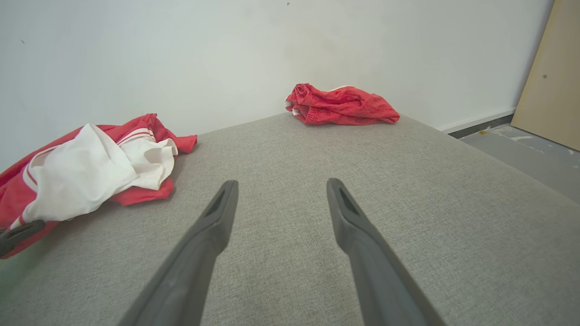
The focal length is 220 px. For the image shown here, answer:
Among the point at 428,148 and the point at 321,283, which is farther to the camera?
the point at 428,148

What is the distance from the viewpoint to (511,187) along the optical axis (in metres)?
0.22

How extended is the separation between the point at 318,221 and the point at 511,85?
106.9cm

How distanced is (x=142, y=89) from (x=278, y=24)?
362mm

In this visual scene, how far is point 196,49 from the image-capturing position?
0.51m

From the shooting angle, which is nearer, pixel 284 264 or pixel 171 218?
pixel 284 264

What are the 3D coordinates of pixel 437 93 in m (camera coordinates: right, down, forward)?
(0.492, -0.289, 0.734)

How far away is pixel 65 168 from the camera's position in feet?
0.82

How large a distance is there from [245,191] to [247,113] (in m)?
0.41

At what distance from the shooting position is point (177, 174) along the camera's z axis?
0.31 m

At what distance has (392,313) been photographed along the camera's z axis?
0.06 metres

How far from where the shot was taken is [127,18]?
452 mm

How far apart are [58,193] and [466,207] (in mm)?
420

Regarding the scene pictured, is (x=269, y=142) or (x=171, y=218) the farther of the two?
(x=269, y=142)

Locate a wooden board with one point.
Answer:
[553,77]

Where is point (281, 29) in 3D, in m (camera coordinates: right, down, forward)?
(-0.023, -0.368, 0.538)

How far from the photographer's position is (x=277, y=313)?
0.512 feet

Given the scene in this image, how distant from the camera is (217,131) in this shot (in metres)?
0.44
